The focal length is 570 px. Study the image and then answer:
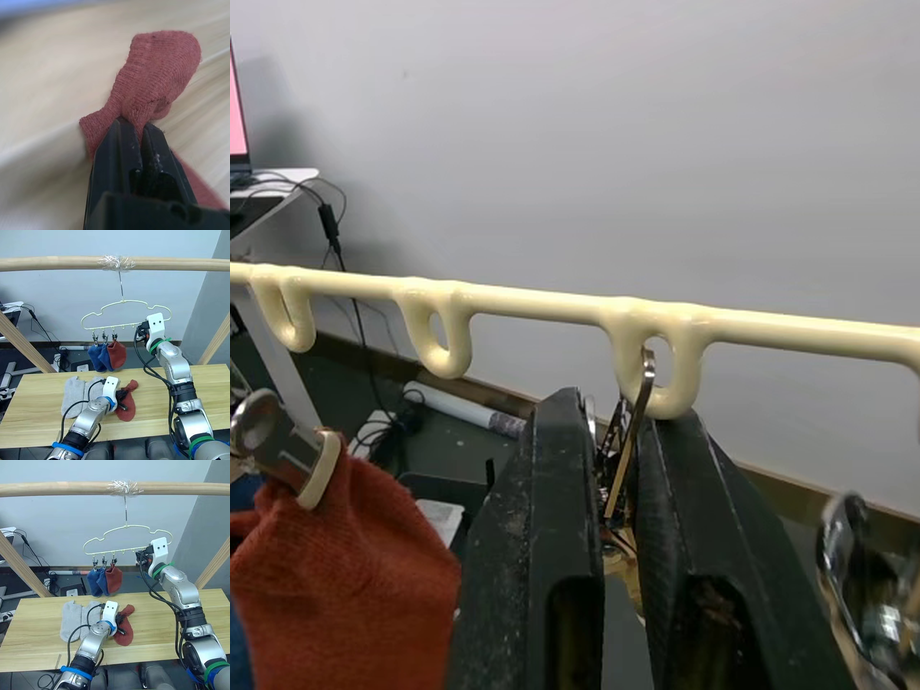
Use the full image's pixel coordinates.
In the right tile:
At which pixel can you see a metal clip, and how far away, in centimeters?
[627, 432], 8.6 centimeters

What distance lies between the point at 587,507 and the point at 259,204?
3.269 ft

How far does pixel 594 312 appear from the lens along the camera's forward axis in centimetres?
8.7

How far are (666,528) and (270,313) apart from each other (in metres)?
0.091

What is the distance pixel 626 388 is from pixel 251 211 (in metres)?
0.958

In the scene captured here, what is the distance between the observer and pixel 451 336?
0.326 feet

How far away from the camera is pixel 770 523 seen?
0.223 ft

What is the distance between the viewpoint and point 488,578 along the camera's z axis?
0.062 m

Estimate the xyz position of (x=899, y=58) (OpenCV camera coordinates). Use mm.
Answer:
(365, -323, 636)

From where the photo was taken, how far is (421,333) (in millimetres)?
105

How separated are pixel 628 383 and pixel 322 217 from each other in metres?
0.986

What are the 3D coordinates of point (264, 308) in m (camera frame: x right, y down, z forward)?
(-0.064, -0.008, 0.113)

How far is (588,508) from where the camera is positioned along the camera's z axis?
2.65 inches

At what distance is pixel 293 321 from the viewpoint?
0.113 m

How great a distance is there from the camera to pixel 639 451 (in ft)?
0.282
